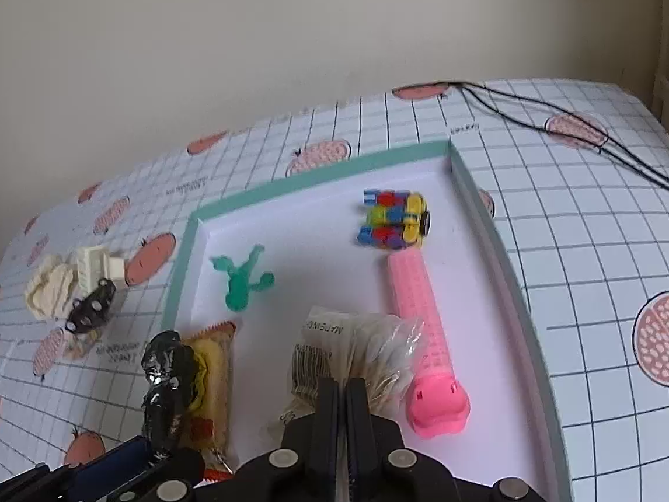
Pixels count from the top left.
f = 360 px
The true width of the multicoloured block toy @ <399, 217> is 4.0 cm.
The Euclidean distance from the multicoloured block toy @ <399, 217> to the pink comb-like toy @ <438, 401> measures 11.3 cm.
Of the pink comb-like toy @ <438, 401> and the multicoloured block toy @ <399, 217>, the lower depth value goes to the pink comb-like toy.
